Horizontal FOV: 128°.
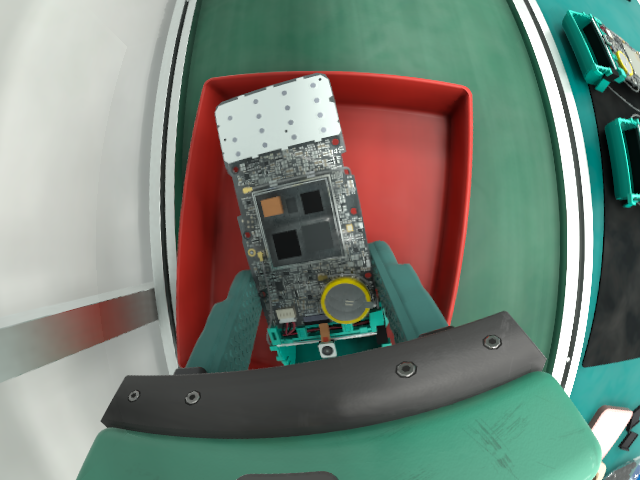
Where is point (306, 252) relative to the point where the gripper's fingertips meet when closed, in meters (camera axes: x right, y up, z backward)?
(-0.003, 0.011, 0.014)

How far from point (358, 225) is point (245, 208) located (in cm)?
5.5

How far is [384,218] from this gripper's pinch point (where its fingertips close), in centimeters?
6.5

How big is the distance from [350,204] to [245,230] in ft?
0.174

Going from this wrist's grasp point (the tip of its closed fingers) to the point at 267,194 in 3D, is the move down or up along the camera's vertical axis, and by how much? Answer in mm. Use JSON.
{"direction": "up", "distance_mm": 39}

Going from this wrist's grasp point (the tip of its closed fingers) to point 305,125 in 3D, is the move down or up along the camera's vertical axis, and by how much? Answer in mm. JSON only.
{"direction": "up", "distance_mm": 70}

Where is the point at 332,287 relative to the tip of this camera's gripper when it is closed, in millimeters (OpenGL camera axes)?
(10, -5, 17)

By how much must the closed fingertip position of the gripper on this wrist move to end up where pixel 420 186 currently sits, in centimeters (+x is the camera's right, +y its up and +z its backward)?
(7.0, 5.3, -2.8)

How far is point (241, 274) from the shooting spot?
14.4 cm

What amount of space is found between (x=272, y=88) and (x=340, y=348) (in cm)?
15.4

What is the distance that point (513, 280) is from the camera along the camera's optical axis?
6.75 inches

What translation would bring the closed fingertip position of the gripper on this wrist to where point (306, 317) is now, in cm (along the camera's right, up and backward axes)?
(-0.3, -2.3, 0.8)

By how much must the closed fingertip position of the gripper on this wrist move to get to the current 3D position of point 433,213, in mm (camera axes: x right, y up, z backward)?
(79, 35, -27)

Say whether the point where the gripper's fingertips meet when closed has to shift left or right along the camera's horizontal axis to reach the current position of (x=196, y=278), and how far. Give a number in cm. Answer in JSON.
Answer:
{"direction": "left", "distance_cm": 8.5}

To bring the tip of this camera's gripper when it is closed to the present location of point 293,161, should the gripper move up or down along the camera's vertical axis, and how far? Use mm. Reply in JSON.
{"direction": "up", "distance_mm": 54}

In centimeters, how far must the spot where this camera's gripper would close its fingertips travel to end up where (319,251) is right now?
2.0

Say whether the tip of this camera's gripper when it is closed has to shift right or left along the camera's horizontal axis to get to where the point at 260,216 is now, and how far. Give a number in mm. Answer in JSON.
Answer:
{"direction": "left", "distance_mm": 25}

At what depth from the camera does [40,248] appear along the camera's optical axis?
0.182 m

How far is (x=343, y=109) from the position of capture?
0.187 m

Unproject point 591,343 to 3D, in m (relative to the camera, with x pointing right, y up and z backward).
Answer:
(0.228, -0.087, -0.151)
